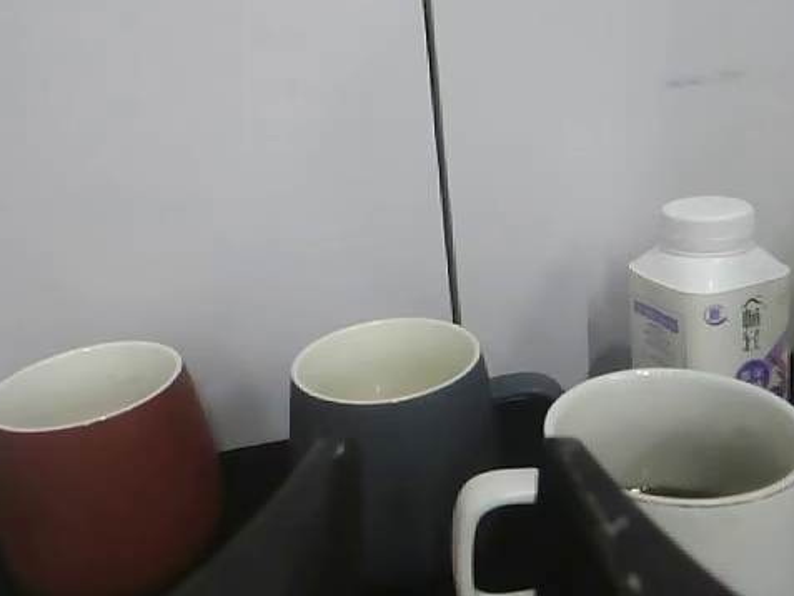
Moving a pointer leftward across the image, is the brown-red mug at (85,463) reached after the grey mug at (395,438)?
yes
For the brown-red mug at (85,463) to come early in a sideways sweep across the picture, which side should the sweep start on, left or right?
left
